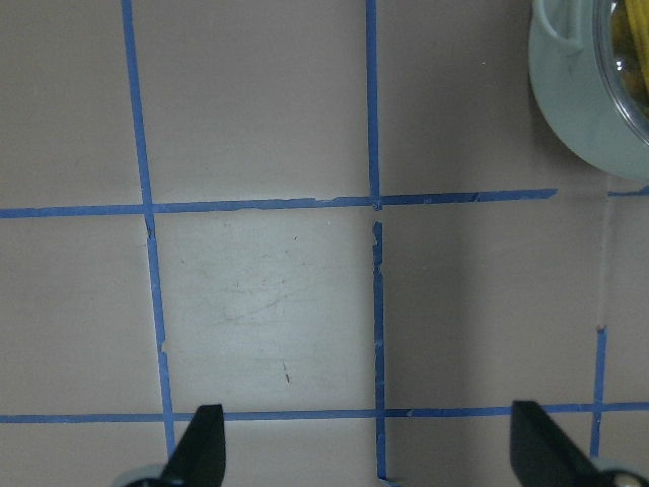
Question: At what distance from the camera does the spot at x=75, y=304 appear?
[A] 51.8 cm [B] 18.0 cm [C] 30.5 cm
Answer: A

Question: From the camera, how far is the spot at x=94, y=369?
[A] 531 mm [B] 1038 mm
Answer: A

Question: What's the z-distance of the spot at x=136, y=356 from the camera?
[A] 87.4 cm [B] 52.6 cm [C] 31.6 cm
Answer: B

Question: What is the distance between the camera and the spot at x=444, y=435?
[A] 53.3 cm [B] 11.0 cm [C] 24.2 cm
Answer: A

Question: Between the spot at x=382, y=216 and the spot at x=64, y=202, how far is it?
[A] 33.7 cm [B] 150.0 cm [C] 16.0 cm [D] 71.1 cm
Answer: A

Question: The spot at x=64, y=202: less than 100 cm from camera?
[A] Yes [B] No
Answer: A

